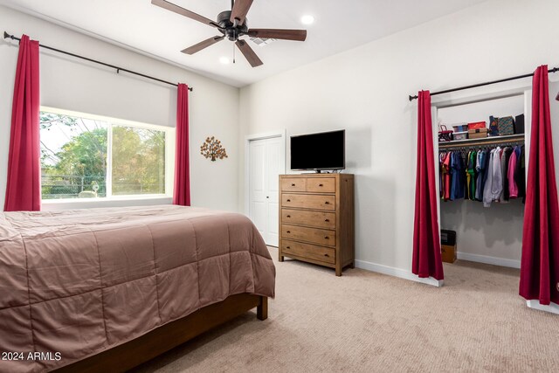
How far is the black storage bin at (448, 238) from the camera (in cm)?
399.6
